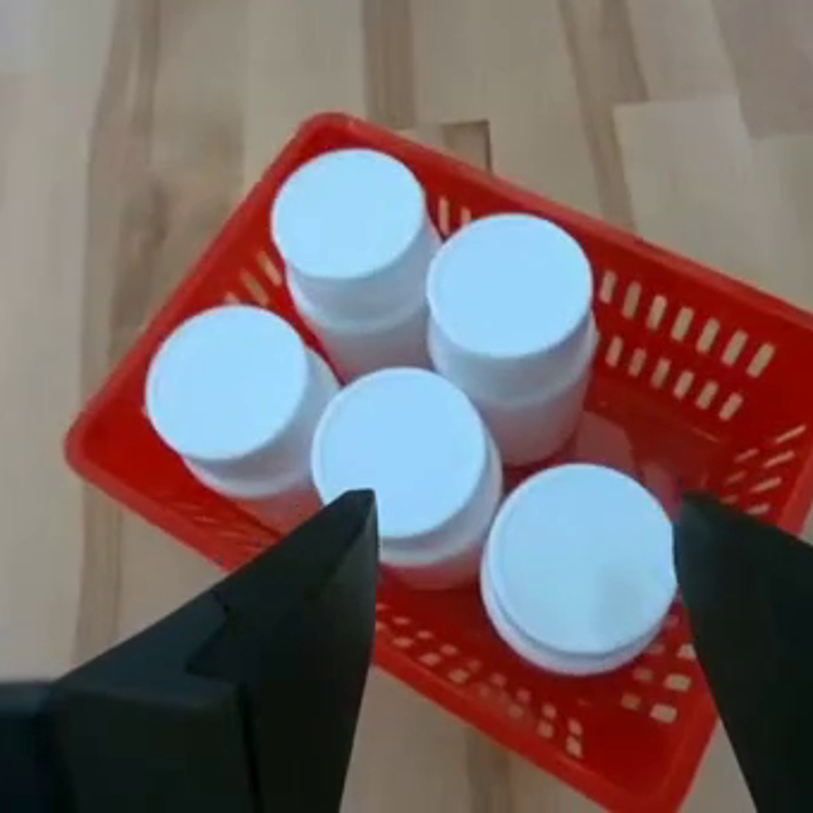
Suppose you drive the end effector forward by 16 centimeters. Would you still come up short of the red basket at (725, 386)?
No.
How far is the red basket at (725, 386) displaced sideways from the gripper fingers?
I'd say 5.9 centimeters right.
